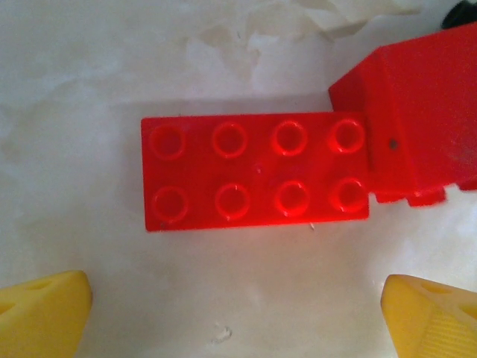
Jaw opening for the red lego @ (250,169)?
~29 mm
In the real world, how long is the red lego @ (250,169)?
~61 mm
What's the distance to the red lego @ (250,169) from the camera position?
~78 mm
